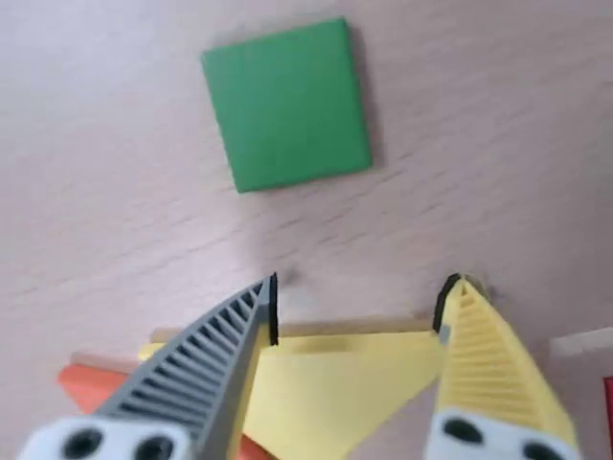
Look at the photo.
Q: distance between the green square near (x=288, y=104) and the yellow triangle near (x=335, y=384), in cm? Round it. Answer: About 8 cm.
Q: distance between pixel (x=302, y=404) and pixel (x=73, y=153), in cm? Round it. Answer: About 10 cm.
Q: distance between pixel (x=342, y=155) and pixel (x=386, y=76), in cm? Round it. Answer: About 2 cm.
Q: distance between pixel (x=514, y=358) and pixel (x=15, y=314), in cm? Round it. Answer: About 14 cm.
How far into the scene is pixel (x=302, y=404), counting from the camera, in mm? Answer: About 134 mm.
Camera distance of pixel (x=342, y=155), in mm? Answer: About 108 mm.
